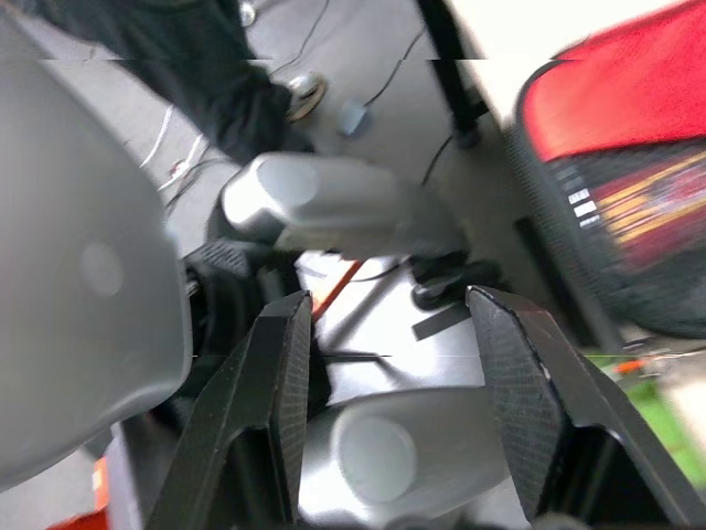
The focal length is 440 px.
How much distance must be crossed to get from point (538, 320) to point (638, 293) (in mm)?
107

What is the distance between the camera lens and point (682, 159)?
0.160m

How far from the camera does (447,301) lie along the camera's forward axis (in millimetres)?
946

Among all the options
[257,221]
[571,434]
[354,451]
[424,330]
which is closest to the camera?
[571,434]

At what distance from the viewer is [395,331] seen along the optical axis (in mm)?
1012

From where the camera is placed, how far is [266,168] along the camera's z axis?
1.277 feet

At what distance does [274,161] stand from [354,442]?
0.249 m

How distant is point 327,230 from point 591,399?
0.368m

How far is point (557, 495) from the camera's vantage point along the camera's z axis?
66 mm

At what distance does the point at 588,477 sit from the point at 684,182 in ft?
0.469

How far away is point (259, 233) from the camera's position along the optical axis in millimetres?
386

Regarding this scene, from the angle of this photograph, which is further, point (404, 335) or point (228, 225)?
point (404, 335)

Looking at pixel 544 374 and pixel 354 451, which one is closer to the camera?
pixel 544 374

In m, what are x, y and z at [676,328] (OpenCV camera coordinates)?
(0.115, 0.022, 0.151)

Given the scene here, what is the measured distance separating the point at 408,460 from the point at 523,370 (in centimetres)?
25.6

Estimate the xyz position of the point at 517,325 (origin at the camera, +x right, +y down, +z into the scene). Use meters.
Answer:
(0.030, 0.011, 0.077)

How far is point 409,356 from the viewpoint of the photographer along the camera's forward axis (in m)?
0.983

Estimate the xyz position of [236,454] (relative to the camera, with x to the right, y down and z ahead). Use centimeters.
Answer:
(-1.6, 2.7, 6.1)

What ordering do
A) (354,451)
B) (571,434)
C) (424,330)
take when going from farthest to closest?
(424,330), (354,451), (571,434)

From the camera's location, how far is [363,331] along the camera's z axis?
105.4 centimetres

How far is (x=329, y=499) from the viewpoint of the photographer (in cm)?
28.9

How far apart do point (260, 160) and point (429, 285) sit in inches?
18.20
